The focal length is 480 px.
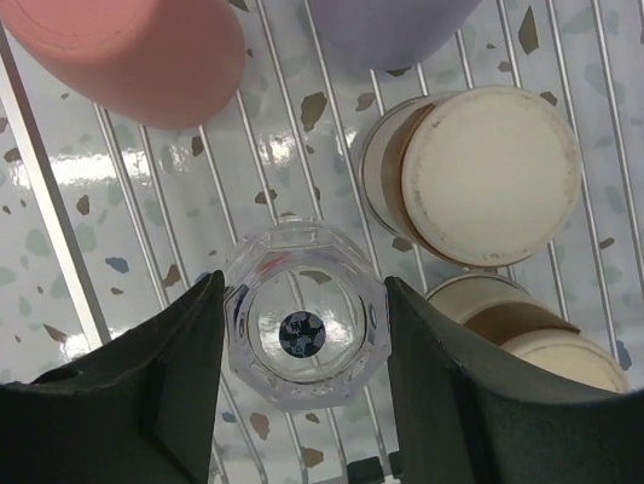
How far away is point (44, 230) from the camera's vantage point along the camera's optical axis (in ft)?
0.975

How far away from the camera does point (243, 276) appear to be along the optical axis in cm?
13.3

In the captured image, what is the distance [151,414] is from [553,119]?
157 millimetres

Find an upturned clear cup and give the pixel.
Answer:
(301, 340)

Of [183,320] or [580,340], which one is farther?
[580,340]

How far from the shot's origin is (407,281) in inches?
12.13

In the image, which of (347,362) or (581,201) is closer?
(347,362)

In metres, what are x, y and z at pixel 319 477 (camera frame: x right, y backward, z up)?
(-0.002, -0.331, -0.163)

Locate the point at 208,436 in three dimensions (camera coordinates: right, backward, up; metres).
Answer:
(-0.029, -0.123, -0.050)

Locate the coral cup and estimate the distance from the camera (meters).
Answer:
[115, 23], 0.135 meters

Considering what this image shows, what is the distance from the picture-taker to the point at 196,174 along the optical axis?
0.293 meters

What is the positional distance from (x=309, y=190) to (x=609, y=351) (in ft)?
0.741

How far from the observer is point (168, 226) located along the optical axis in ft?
0.972

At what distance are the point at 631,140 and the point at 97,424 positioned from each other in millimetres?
332

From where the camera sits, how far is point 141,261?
0.992 ft

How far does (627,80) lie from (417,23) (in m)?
0.189

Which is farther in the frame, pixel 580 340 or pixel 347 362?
pixel 580 340

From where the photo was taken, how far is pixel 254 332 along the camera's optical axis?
13.3 cm

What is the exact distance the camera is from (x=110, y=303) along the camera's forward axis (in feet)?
1.005
